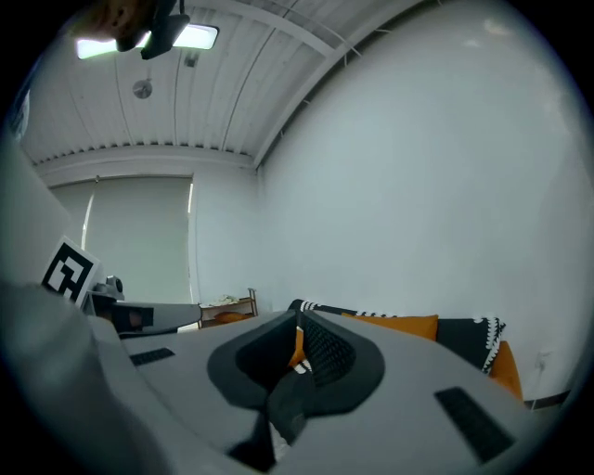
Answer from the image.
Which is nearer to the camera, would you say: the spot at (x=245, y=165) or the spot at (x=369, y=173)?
the spot at (x=369, y=173)
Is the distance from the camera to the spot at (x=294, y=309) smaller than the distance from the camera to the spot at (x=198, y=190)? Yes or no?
yes
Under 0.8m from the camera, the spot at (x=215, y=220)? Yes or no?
no
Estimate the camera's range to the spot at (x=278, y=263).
1.68m
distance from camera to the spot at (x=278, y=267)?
1.68m
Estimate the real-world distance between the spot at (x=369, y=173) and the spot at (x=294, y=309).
1.33m
